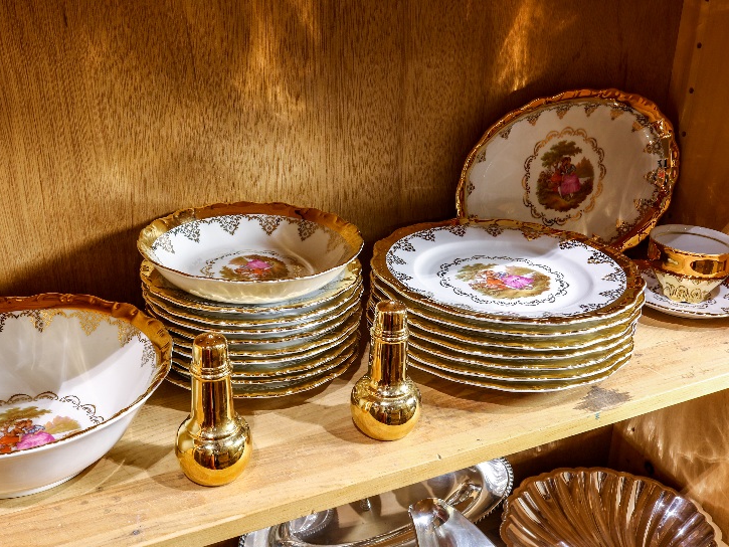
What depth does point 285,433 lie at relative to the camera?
68 centimetres

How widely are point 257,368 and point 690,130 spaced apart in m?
0.70

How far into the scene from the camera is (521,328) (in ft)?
2.29

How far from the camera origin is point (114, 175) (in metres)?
0.78

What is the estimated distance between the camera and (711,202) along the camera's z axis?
40.9 inches

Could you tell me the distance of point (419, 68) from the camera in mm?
896

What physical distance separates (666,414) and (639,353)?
0.42 metres

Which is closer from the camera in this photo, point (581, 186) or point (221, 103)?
point (221, 103)

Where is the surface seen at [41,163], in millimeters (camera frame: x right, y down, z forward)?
(-328, -112, 742)

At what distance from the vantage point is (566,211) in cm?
102

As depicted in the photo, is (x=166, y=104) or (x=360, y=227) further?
(x=360, y=227)

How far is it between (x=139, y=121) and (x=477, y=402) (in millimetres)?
449

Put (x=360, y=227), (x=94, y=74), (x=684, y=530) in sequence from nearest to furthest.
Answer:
(x=94, y=74), (x=360, y=227), (x=684, y=530)

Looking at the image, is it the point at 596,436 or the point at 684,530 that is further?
the point at 596,436

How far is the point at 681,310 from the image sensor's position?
0.90 m

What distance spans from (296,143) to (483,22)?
271 mm

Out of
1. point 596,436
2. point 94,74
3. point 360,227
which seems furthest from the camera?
point 596,436

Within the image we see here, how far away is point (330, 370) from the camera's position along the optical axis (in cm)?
74

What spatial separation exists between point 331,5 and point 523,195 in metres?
0.36

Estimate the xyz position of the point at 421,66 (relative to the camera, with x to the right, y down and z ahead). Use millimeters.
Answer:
(67, -245, 896)

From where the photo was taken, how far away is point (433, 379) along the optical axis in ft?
2.55

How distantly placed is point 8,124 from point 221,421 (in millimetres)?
373

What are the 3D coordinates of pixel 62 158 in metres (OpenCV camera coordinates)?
(-0.31, -0.12, 0.75)
